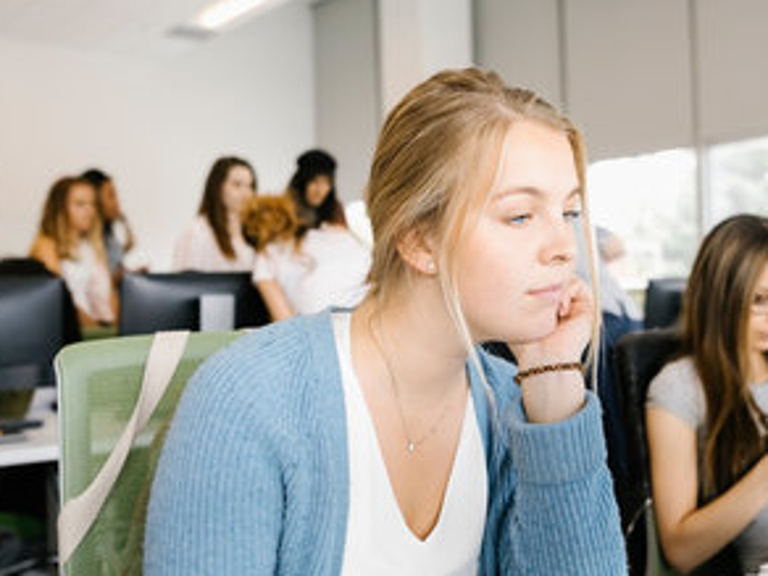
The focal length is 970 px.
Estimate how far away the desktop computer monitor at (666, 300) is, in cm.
307.0
